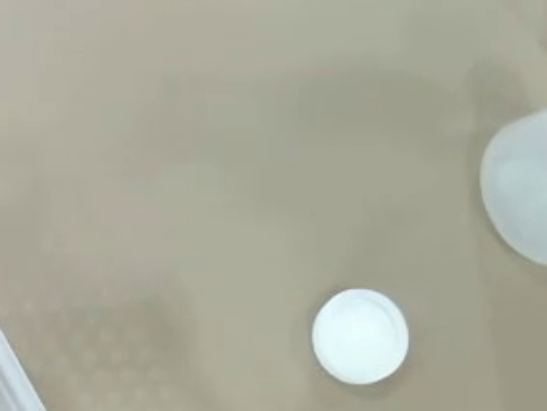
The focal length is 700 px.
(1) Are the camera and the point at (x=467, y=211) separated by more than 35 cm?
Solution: Yes
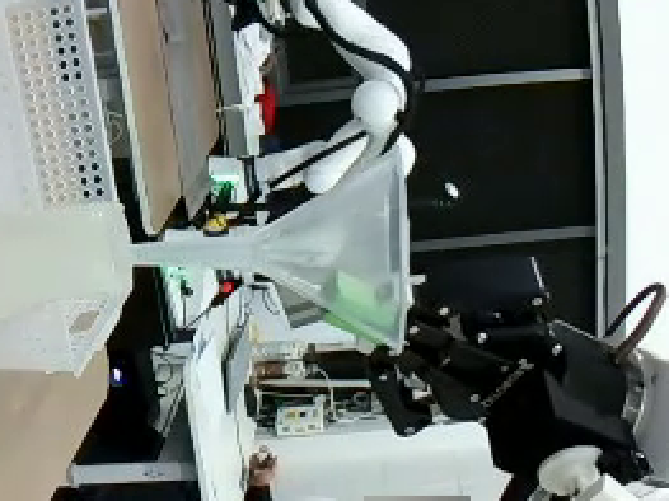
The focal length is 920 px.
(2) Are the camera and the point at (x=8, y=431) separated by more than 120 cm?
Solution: No
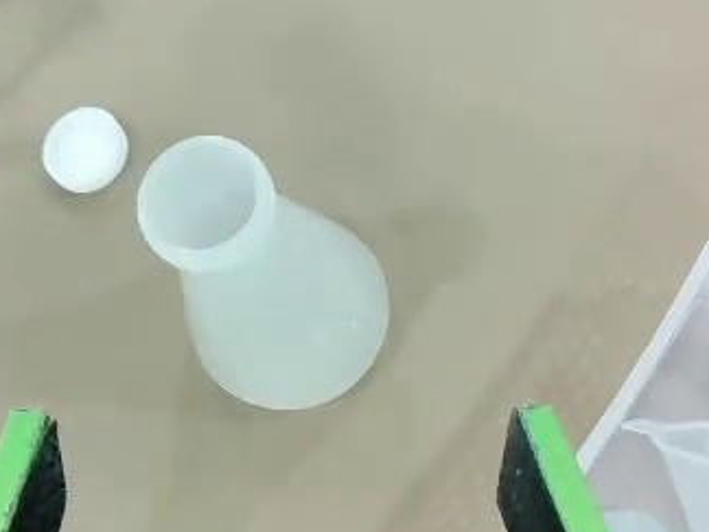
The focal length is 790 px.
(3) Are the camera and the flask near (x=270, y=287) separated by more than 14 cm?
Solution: Yes
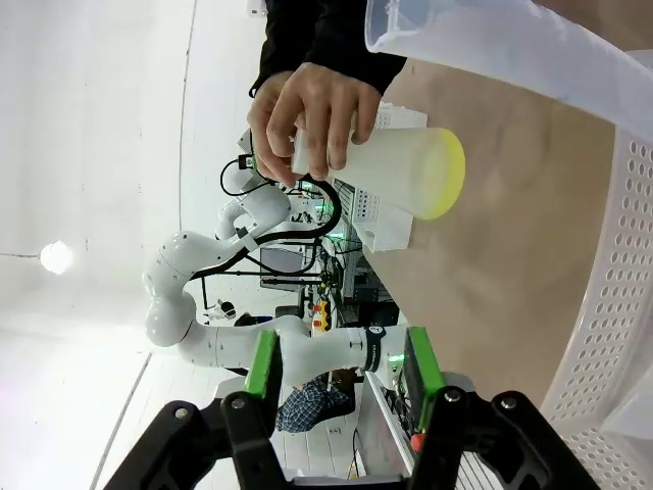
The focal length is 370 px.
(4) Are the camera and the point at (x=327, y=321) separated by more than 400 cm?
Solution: No
